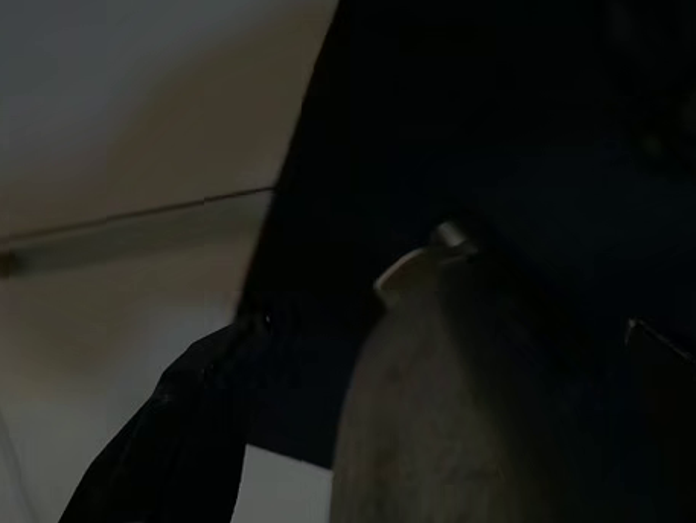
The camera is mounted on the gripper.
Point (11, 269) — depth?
about 53.3cm
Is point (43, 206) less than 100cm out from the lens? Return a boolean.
true
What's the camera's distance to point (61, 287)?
about 53.3cm
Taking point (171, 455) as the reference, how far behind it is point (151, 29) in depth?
about 42.7cm
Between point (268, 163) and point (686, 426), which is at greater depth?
point (268, 163)
